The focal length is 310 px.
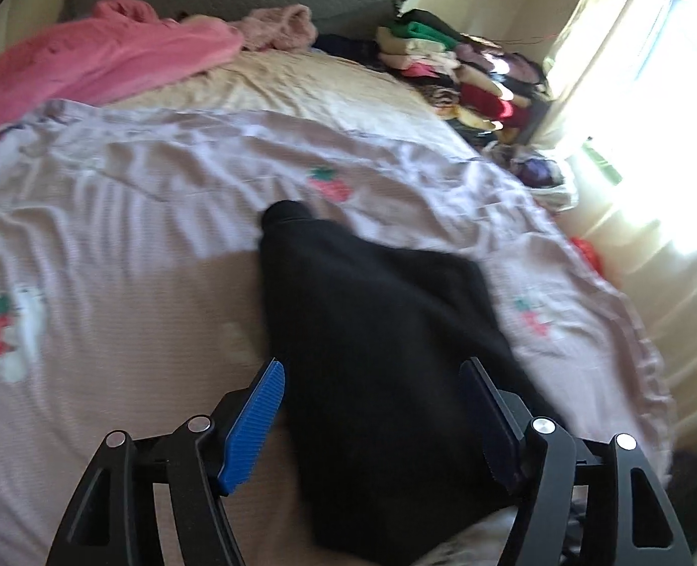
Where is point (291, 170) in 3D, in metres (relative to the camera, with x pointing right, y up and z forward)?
(-0.072, 0.139, 0.362)

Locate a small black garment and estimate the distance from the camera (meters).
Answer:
(370,348), 0.166 meters

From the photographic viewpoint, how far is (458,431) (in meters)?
0.144

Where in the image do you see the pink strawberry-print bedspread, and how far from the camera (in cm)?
(118,228), 22.6 cm

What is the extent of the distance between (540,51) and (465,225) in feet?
6.727

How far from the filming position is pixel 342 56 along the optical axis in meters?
1.300

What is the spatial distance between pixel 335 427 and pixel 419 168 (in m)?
0.468

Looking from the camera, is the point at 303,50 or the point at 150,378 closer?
the point at 150,378

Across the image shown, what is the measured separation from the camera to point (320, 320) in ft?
0.568

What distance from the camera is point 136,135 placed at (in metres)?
0.314

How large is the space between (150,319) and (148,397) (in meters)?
0.059

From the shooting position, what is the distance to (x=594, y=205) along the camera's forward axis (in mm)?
1243

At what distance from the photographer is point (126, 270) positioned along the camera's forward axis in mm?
209

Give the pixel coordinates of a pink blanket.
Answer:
(93, 62)

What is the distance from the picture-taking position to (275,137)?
1.334ft

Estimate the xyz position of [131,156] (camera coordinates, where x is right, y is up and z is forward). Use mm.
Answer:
(-259, 149, 276)

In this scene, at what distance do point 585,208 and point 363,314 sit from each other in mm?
1746

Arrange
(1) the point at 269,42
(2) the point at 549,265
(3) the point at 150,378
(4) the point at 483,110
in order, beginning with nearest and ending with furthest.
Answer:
(3) the point at 150,378 → (2) the point at 549,265 → (1) the point at 269,42 → (4) the point at 483,110

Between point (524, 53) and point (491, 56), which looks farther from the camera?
point (524, 53)

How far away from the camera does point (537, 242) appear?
425 millimetres
